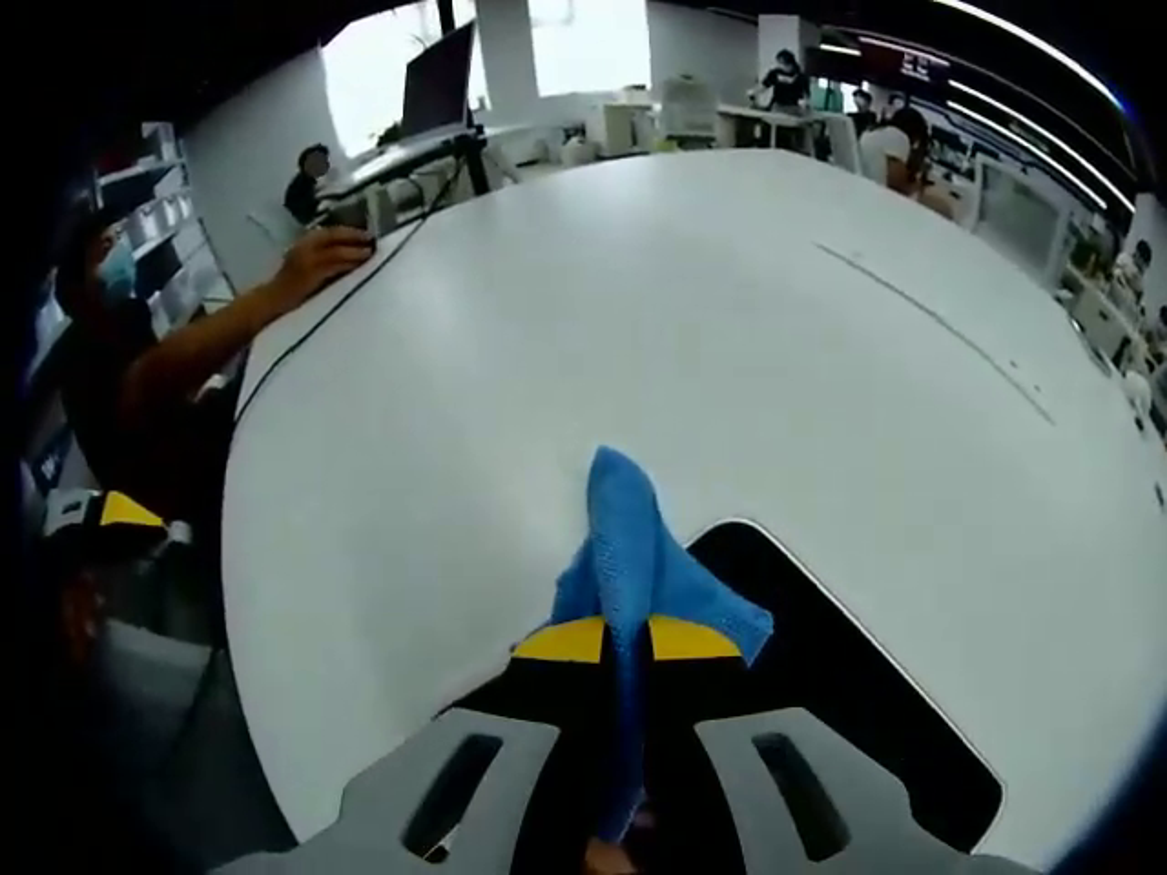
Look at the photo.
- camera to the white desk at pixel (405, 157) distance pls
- 45 centimetres
